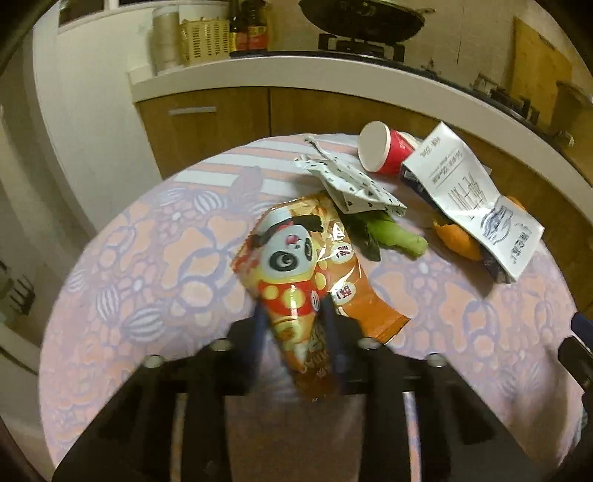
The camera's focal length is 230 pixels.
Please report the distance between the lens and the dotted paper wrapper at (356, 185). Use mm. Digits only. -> 140
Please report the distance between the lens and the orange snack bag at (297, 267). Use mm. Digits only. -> 113
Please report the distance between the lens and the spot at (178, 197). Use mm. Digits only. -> 186
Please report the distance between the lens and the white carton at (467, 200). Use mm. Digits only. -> 132
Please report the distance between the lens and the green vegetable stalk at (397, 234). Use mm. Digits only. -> 151
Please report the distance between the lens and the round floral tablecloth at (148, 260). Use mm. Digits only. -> 144
